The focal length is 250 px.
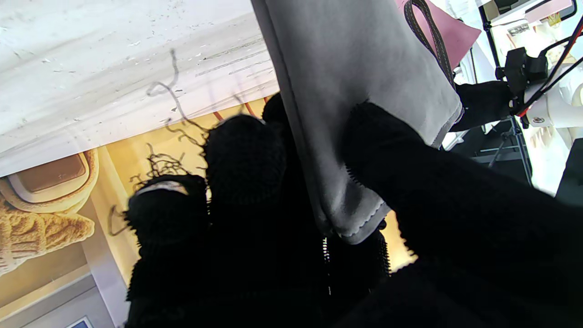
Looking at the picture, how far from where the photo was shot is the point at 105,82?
244 mm

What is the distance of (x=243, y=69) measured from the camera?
0.389 meters

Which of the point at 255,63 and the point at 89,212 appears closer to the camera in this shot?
the point at 255,63

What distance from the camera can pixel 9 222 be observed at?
37.8 centimetres

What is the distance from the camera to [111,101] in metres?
0.293

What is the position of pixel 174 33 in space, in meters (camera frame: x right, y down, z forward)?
(-0.100, -0.113, 0.213)

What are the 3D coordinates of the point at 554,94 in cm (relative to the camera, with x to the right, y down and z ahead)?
(32.2, -8.5, 29.6)

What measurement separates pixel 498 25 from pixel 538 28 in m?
0.428

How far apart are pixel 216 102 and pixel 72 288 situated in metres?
0.401

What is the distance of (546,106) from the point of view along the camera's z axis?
1.008 ft

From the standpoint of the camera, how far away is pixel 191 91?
38.0 centimetres

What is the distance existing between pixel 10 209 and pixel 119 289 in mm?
210

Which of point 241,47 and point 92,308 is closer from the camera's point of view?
point 241,47

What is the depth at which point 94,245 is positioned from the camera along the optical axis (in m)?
0.420

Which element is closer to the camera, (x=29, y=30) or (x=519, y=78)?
(x=29, y=30)

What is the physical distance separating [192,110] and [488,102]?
498 millimetres

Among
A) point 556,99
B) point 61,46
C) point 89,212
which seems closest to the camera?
point 61,46

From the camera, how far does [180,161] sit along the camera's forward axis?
525 mm

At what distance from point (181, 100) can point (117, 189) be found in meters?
0.217

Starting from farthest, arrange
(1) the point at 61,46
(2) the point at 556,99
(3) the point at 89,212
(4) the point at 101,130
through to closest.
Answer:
(3) the point at 89,212 > (4) the point at 101,130 > (2) the point at 556,99 > (1) the point at 61,46

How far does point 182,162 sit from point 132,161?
0.090 meters

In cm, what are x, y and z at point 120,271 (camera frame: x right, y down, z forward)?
(-29.2, 18.6, 42.7)

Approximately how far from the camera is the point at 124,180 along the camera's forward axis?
1.538ft
